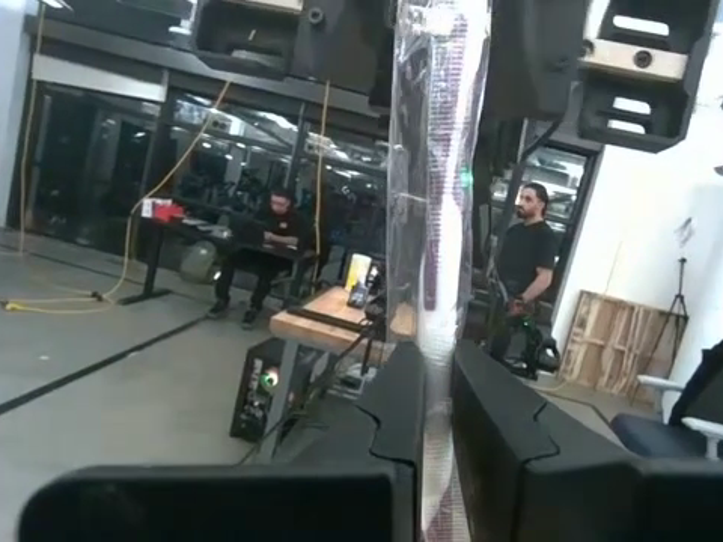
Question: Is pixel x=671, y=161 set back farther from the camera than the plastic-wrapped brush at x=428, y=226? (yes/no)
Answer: Yes.

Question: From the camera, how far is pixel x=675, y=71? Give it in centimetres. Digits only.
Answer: 16

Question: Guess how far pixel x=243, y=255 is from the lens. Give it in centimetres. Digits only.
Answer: 434

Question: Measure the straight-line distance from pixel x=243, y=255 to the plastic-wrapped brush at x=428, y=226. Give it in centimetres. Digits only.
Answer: 437

